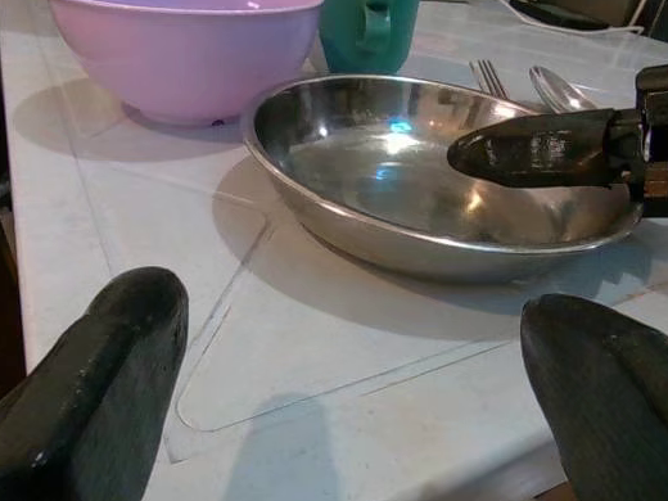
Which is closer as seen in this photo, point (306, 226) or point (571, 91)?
point (306, 226)

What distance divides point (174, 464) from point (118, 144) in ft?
0.62

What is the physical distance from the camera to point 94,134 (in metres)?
0.27

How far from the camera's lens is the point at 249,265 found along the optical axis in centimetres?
19.2

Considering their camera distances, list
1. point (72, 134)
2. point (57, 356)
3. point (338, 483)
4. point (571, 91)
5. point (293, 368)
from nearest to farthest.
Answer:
1. point (57, 356)
2. point (338, 483)
3. point (293, 368)
4. point (72, 134)
5. point (571, 91)

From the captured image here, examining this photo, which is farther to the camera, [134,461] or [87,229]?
[87,229]

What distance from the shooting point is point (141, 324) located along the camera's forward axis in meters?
0.08

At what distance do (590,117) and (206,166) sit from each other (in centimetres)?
17.0

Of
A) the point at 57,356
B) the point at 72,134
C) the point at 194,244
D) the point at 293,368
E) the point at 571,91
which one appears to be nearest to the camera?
the point at 57,356

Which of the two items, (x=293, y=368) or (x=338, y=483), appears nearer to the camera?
(x=338, y=483)

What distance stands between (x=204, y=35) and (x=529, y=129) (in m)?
0.15

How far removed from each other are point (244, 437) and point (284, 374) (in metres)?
0.02

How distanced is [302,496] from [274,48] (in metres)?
0.20

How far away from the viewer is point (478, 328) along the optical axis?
6.91 inches

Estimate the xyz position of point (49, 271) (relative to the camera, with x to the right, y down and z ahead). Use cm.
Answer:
(-9.9, 0.7, 17.7)

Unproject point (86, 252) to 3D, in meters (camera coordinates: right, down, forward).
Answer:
(-0.091, 0.001, 0.188)

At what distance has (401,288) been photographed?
0.623ft

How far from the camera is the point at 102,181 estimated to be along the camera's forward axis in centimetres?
23.1

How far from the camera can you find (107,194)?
22.3 centimetres

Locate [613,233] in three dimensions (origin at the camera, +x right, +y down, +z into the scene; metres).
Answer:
(0.094, -0.006, 0.178)

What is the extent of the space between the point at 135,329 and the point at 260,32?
201 mm

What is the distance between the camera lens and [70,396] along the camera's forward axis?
0.192 feet

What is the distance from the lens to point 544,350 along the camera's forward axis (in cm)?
9.3
